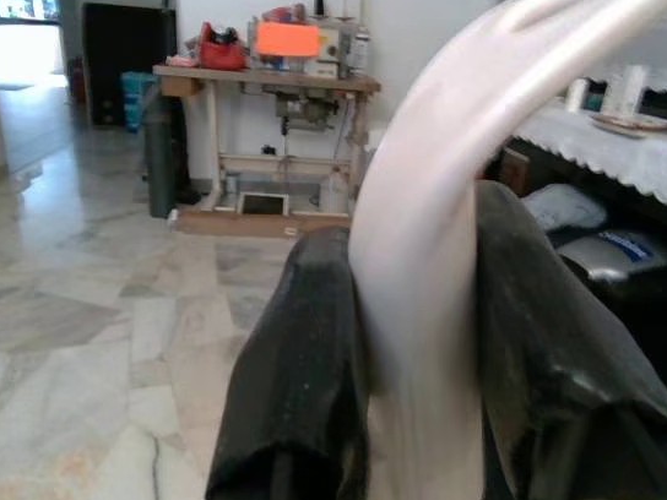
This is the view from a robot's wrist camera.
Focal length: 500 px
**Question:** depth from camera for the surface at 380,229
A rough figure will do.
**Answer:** 3 inches.

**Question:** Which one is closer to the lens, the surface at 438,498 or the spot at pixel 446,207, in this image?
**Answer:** The spot at pixel 446,207.

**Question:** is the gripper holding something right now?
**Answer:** Yes, it is

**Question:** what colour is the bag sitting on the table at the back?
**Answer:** Red

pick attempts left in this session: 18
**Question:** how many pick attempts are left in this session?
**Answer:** There are 18 pick attempts left in this session.

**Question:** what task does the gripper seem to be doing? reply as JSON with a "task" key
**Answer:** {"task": "holding or moving a pale, curved, flexible-looking item"}

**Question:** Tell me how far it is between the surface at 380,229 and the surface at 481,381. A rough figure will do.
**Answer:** 1 inch.

